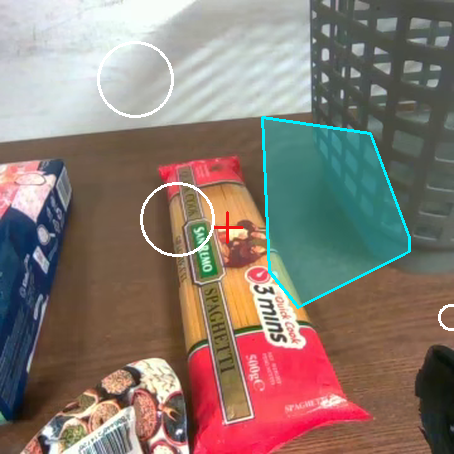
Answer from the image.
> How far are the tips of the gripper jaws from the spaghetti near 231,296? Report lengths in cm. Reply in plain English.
Measured from the fingertips, the spaghetti near 231,296 is 19.5 centimeters away.
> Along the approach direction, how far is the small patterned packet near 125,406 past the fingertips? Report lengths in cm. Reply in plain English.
The small patterned packet near 125,406 lies ahead of the gripper tips, along the gripper axis, by 5.7 centimeters.
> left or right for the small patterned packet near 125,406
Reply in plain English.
To bring the tool in line with the small patterned packet near 125,406, nudge it left.
